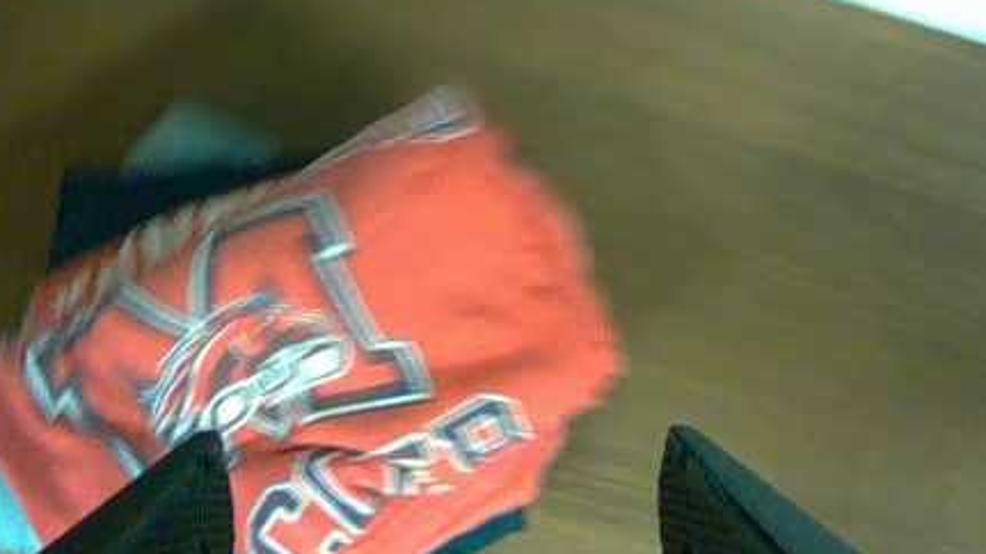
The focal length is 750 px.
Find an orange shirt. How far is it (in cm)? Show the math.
Pixel: (344, 317)
Edge pixels: (30, 518), (580, 242)
Size in the image = √((580 - 30)² + (518 - 242)²) = 615 px
True size ≈ 25.3 cm
Depth = focal length × true size / size in the image = 750 × 25.3 / 615 = 30.9 cm
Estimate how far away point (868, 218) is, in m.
0.52
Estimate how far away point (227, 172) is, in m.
0.44
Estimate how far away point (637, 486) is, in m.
0.44
